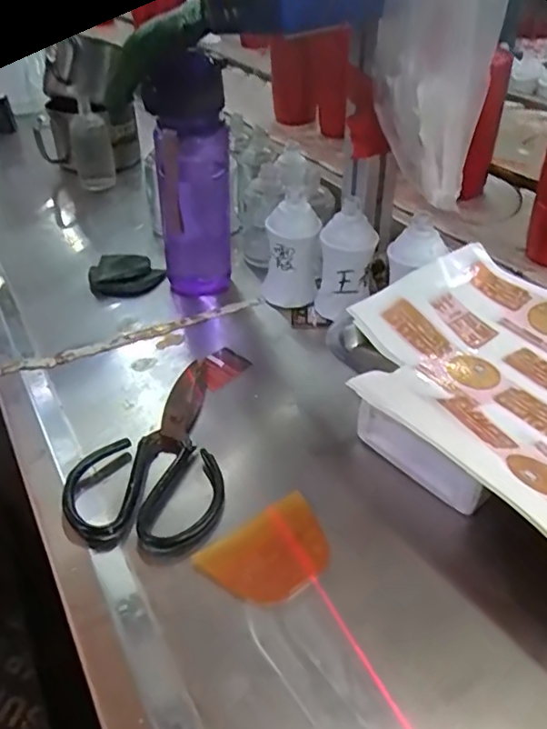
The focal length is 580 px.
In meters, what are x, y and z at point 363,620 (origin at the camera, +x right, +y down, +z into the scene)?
(0.053, 0.151, 0.340)

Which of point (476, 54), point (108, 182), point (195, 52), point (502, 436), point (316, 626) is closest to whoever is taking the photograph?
point (316, 626)

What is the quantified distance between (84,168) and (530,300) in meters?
0.57

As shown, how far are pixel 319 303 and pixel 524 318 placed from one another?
0.19 metres

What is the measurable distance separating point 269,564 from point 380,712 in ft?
0.33

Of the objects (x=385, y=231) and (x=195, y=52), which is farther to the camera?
(x=385, y=231)

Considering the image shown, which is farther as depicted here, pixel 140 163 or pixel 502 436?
pixel 140 163

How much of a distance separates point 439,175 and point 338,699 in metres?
0.36

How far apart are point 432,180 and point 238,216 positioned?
33.0 cm

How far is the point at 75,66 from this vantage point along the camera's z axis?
755 mm

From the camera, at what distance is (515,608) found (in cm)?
34.7

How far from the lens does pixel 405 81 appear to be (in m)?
0.44

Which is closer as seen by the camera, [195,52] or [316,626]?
[316,626]

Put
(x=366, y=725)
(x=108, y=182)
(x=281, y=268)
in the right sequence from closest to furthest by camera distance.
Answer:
(x=366, y=725), (x=281, y=268), (x=108, y=182)

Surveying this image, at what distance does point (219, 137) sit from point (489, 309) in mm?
294

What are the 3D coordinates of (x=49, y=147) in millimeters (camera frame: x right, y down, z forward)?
(-298, -288, 768)

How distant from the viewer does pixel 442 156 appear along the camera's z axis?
440 mm

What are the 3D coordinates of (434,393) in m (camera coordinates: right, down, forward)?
(0.116, 0.021, 0.417)

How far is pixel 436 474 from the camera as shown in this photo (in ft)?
1.35

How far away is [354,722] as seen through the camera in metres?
0.30

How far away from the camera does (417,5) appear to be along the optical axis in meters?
0.41

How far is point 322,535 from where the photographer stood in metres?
0.38

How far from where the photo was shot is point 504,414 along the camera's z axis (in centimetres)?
40.3
